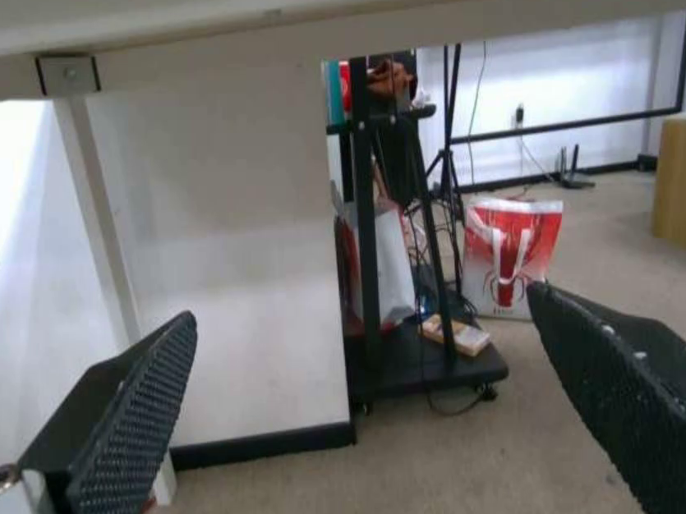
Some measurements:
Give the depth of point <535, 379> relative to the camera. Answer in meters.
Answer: 1.138 meters
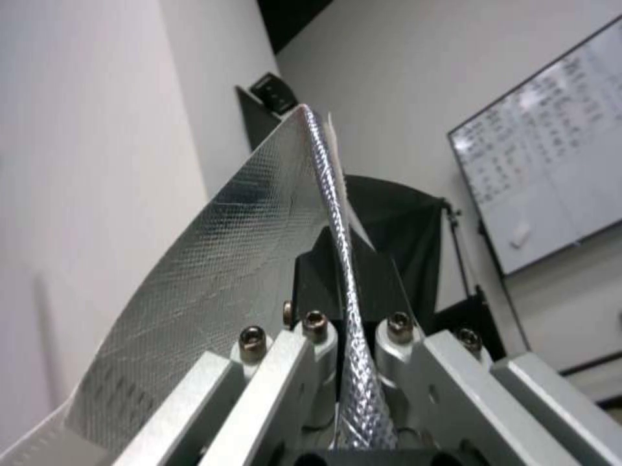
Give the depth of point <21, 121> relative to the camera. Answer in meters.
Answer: 1.380 meters
